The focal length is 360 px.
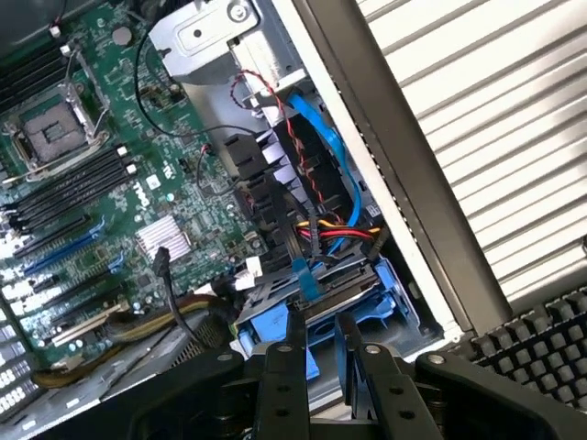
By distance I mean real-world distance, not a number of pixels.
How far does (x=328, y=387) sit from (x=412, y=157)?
0.165 m

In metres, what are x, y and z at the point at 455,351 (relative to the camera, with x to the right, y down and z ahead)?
(0.171, 0.134, 0.377)

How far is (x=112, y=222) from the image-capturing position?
38.8 cm

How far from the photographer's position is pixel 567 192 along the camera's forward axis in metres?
0.399

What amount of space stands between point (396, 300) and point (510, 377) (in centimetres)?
20.7

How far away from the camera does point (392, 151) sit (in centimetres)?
22.2

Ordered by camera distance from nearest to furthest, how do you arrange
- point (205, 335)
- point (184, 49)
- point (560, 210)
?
point (184, 49)
point (205, 335)
point (560, 210)

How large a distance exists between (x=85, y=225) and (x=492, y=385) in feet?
1.332

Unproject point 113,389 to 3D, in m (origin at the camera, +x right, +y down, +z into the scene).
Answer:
(-0.128, 0.118, 0.254)

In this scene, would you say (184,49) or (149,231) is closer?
(184,49)

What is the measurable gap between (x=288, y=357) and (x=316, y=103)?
21.0 cm

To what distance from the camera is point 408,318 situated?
0.263 metres

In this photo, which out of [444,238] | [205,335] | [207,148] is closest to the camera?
[444,238]

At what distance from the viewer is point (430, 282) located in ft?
0.748

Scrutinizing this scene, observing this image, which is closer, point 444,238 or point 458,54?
point 444,238

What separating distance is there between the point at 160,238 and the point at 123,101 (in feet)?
0.495

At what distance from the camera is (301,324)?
0.443ft

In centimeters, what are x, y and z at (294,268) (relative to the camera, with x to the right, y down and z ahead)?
(0.1, 2.5, 20.5)

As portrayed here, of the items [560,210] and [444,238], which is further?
[560,210]

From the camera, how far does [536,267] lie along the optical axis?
0.402 m

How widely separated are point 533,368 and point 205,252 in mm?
361

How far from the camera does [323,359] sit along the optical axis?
28.4 cm

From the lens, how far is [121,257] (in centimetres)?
37.4
